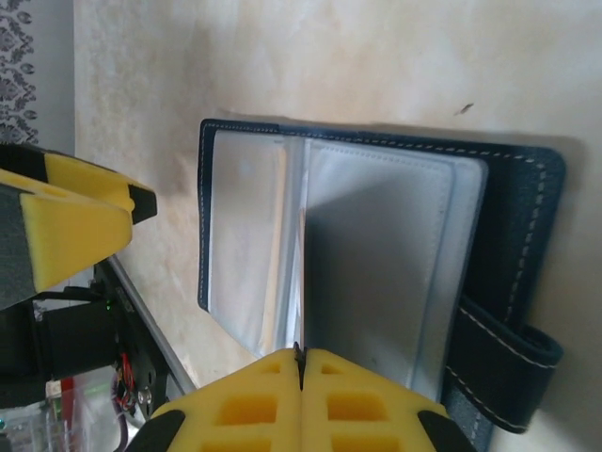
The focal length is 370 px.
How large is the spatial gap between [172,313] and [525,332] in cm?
23.8

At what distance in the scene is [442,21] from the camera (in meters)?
0.099

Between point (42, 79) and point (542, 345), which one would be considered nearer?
point (542, 345)

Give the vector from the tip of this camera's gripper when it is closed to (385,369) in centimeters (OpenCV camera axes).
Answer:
(2.4, 0.6, 1.5)

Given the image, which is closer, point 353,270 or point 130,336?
point 353,270

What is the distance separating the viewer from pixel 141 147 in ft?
0.950

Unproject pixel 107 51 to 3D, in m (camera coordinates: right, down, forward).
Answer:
(-0.179, -0.165, 0.339)

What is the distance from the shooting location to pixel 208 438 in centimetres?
5.7

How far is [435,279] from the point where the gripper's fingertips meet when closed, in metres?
0.040

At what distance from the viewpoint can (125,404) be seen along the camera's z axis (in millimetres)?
352

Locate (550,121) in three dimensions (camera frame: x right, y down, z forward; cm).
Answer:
(5.6, -2.4, 8.2)

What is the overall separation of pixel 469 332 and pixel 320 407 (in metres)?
0.044

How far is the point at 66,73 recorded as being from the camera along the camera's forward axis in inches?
19.97

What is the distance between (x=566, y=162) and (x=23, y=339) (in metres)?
0.358

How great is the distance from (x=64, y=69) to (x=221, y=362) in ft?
1.639

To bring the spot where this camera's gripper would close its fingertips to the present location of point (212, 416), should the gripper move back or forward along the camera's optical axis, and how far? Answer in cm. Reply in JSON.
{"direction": "back", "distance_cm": 3.1}

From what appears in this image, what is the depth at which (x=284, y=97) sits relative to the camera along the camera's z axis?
0.152m

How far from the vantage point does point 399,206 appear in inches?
3.99

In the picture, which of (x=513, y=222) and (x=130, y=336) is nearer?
(x=513, y=222)

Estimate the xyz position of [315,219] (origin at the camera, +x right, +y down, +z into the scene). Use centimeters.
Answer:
(0.5, -0.4, 13.0)

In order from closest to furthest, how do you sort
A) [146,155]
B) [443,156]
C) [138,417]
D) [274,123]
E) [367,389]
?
[367,389]
[443,156]
[274,123]
[146,155]
[138,417]

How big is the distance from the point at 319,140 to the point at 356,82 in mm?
23

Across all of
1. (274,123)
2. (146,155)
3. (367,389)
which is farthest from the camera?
(146,155)

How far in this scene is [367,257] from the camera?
112 mm

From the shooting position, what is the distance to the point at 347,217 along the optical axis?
0.386ft

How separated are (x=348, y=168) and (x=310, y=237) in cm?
3.0

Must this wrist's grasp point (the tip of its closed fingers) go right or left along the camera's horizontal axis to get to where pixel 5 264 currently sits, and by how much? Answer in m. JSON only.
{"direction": "left", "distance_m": 0.101}
